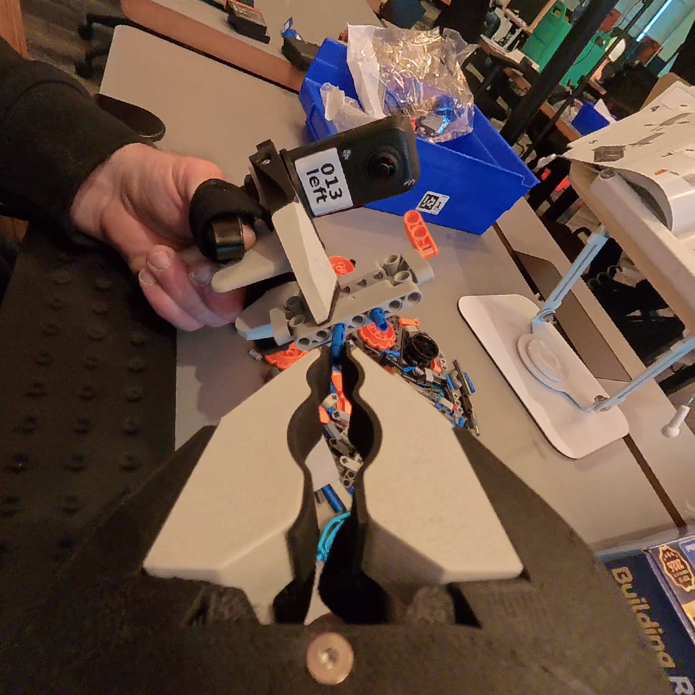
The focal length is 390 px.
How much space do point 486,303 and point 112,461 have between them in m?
0.46

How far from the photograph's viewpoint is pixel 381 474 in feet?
0.26

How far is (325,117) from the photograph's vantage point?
530mm

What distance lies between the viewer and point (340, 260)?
421 mm

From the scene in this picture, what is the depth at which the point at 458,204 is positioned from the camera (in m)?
0.58

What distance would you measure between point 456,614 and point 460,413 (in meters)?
0.33

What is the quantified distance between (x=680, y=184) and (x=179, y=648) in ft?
1.49

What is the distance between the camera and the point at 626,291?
228.3 cm

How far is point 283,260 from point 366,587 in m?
0.19

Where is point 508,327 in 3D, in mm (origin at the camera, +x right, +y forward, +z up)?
(203, 507, 22)

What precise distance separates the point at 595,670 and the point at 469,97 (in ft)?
2.53

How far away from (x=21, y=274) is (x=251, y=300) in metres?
0.15

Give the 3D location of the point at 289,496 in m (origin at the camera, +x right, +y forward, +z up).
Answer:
(-0.011, 0.073, -0.029)

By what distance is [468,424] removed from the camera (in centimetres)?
36.4

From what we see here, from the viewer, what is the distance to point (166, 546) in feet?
0.20

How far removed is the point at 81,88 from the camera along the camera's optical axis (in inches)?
10.25

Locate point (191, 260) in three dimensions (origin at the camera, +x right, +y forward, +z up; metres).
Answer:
(-0.095, 0.242, 0.051)

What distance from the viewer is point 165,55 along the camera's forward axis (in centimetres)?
56.1
